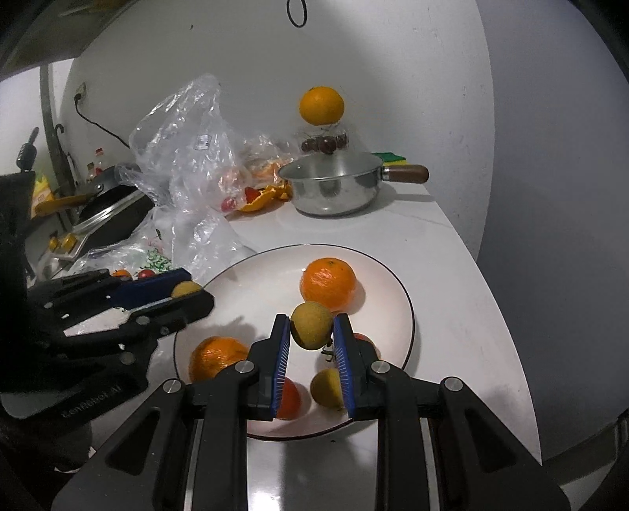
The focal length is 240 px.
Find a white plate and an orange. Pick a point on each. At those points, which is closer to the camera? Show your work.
White plate: at (258, 288), depth ≈ 22.3 cm
Orange: at (328, 281), depth ≈ 17.0 cm
Comparison: 17.0 < 22.3
Closer: orange
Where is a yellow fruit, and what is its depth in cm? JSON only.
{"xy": [322, 105], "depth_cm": 41.0}
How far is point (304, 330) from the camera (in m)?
0.111
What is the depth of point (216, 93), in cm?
34.4
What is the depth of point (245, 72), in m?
0.482
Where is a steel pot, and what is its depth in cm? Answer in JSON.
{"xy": [339, 183], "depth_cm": 30.7}
